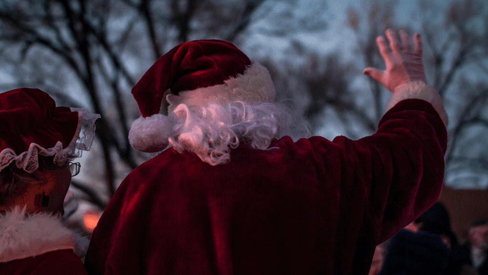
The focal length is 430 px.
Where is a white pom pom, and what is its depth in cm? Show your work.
Location: (150, 133)
Edges: (129, 142), (168, 124)
Size in pixels = √((168 - 129)² + (142 - 124)²) = 43 px
Actual size ≈ 8.0 cm
Distance from the camera = focal length × actual size / size in pixels = 430 × 8.0 / 43 = 80.0 cm
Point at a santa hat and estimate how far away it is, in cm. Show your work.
Location: (194, 85)
Edges: (132, 126), (256, 62)
Size in pixels = √((256 - 132)² + (126 - 62)²) = 140 px
Actual size ≈ 28.0 cm
Distance from the camera = focal length × actual size / size in pixels = 430 × 28.0 / 140 = 86.0 cm
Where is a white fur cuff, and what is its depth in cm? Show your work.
Location: (419, 94)
Edges: (395, 90), (443, 104)
Size in pixels = √((443 - 395)² + (104 - 90)²) = 50 px
Actual size ≈ 11.3 cm
Distance from the camera = focal length × actual size / size in pixels = 430 × 11.3 / 50 = 97.2 cm
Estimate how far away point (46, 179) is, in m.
0.83
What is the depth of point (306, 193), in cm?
77.5
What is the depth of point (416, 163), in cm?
84.0
